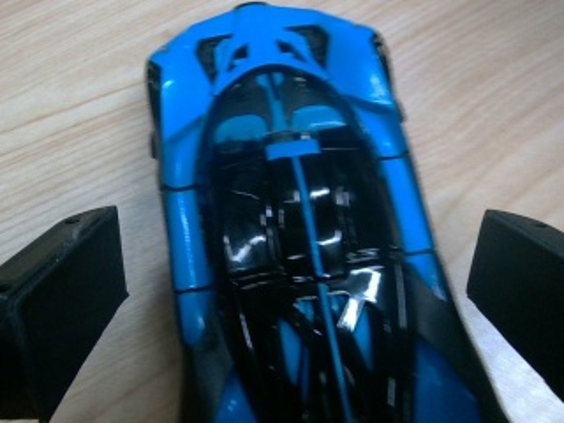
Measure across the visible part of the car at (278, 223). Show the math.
Physical size ≈ 5.5 cm
Endpoints: (167, 237), (423, 206)
Size in the image = sqrt((423 - 167)^2 + (237 - 206)^2) = 258 px
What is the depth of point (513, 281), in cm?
7.8
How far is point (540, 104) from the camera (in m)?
0.127
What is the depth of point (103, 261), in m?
0.083
